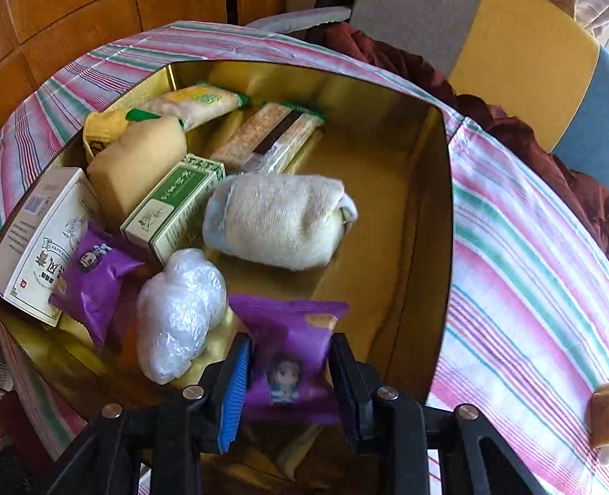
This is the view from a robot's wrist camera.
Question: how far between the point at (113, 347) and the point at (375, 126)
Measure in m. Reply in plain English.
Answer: It comes to 0.268 m.

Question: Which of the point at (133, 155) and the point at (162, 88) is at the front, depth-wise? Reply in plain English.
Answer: the point at (133, 155)

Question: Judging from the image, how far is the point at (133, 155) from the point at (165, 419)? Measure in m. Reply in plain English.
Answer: It's about 0.144 m.

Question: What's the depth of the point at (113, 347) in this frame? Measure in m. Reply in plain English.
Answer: The depth is 0.130 m.

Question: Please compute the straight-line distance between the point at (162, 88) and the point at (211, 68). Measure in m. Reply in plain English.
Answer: About 0.057 m apart.

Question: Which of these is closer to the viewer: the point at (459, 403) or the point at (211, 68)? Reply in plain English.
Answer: The point at (459, 403) is closer to the camera.

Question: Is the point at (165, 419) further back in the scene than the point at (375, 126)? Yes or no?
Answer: no

